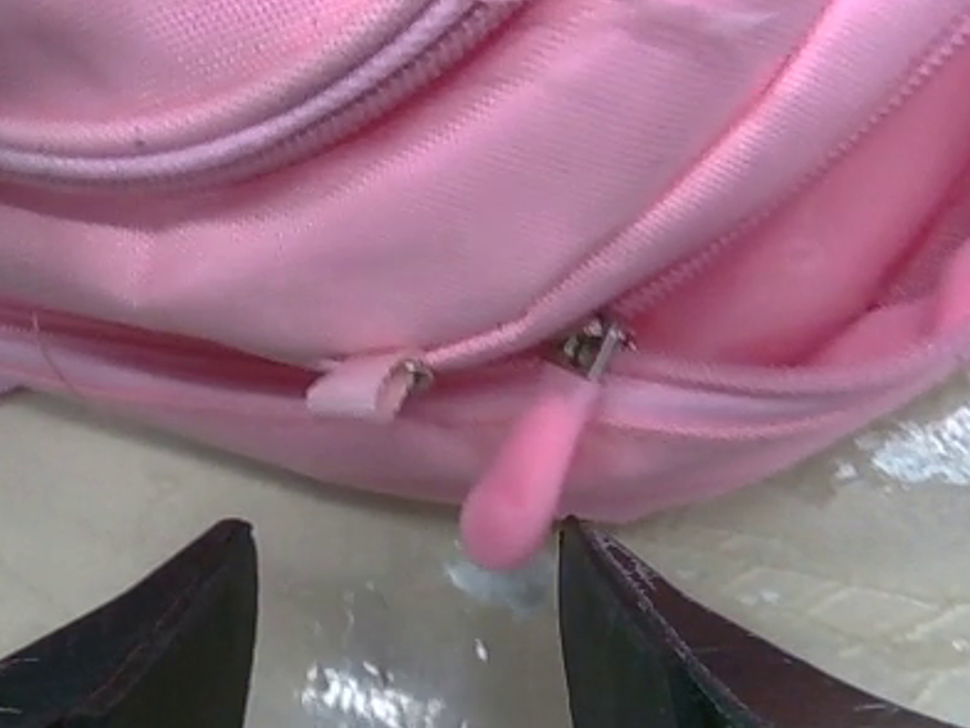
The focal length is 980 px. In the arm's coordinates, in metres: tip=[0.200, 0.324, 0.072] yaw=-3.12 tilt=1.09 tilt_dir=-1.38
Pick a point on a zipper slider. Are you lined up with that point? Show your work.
Zipper slider: pixel (510, 508)
Where the gripper would land if it went straight down: (497, 561)
Offset right in the picture ≈ 0.015 m
Offset up in the picture ≈ 0.006 m
Picture right, in the arm's axes = (cos(yaw), sin(yaw)) = (cos(-3.12), sin(-3.12)) = (-1.000, -0.022)
Picture up, in the arm's axes = (-sin(yaw), cos(yaw)) = (0.022, -1.000)
Move = offset right * picture right + offset up * picture up = 0.015 * (-1.000, -0.022) + 0.006 * (0.022, -1.000) = (-0.015, -0.006) m
Target = tip + move = (0.200, 0.324) + (-0.015, -0.006) = (0.185, 0.318) m
Length of the move = sqrt((-0.015)^2 + (-0.006)^2) = 0.016 m
Lined up (within 0.02 m)? 0.016 < 0.02, so yes
